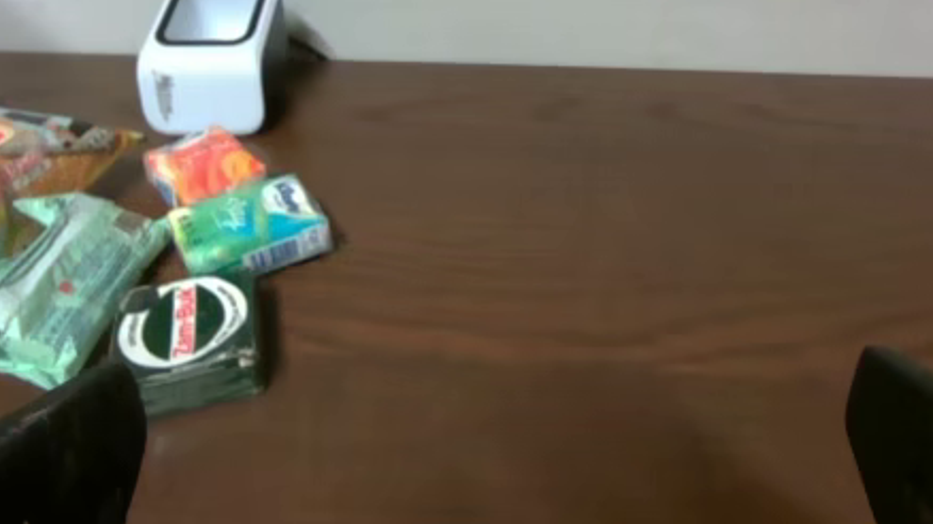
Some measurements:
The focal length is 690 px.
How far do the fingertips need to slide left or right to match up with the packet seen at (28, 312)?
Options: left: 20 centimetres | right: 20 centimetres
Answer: left: 20 centimetres
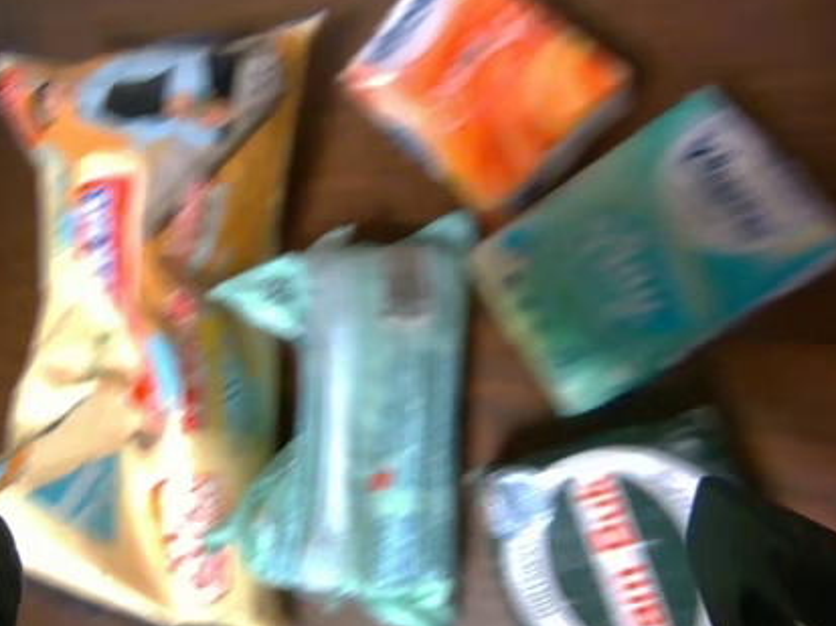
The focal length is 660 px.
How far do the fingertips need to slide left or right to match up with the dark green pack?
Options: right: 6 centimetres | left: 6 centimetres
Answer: right: 6 centimetres
